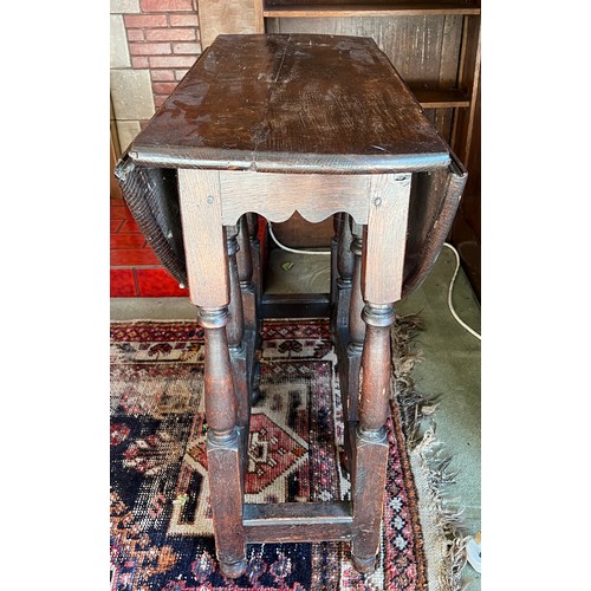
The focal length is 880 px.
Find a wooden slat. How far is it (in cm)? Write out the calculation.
Location: (292, 195)
Endpoints: (222, 195), (368, 196)
Size in the image = sqrt((368 - 222)^2 + (196 - 195)^2) = 146 px
Actual size: about 20.6 cm
Depth = focal length * actual size / size in the image = 880 * 20.6 / 146 = 124.2 cm
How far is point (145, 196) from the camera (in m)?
1.299
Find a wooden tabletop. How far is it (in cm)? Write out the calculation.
Location: (292, 110)
Endpoints: (160, 110), (429, 122)
Size in the image = sqrt((429 - 160)^2 + (122 - 110)^2) = 269 px
Actual size: about 40.7 cm
Depth = focal length * actual size / size in the image = 880 * 40.7 / 269 = 133.1 cm
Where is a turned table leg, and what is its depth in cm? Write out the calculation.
Location: (218, 354)
Endpoints: (203, 173), (235, 573)
Size in the image = sqrt((235 - 203)^2 + (573 - 173)^2) = 401 px
Actual size: about 63.6 cm
Depth = focal length * actual size / size in the image = 880 * 63.6 / 401 = 139.6 cm
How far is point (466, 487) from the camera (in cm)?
171.7
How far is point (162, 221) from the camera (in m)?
1.358
